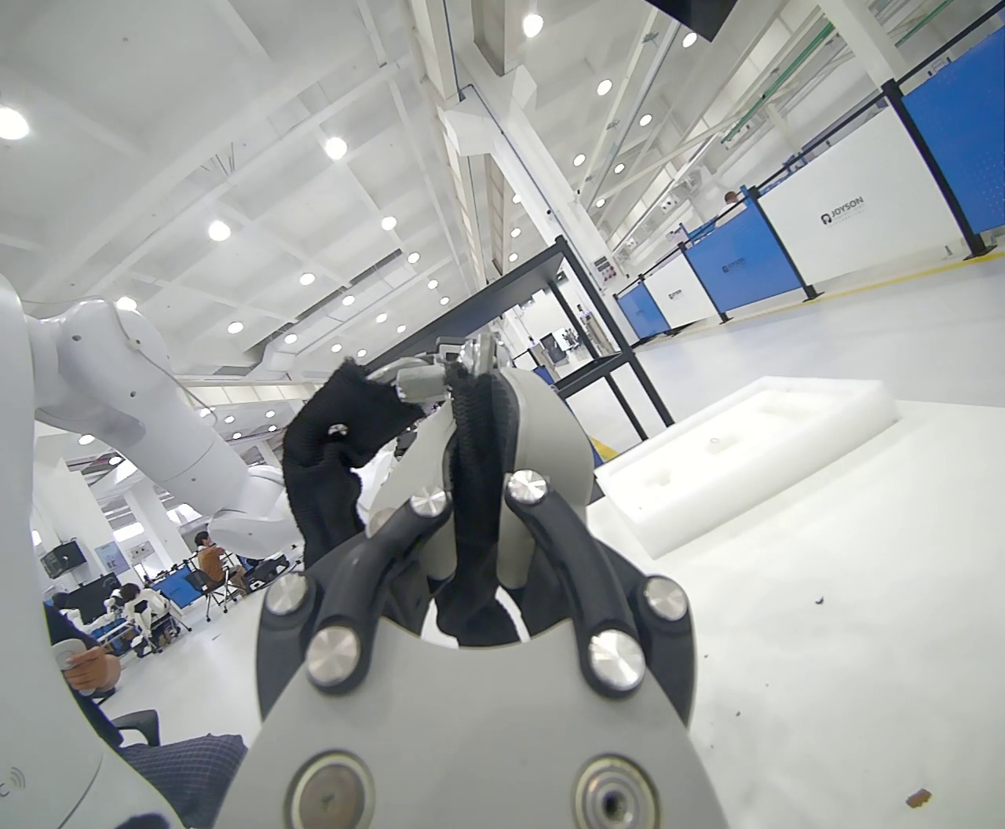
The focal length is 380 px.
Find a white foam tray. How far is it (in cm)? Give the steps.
Location: (720, 461)
Edge pixels: (621, 516), (868, 380)
Apparent size = sqrt((868 - 621)^2 + (516 - 380)^2) = 282 px
Real size: about 30.2 cm
Distance = focal length * real size / apparent size = 380 * 30.2 / 282 = 40.7 cm
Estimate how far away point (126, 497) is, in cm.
552.5
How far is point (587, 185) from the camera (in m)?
6.174
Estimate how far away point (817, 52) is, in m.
3.647
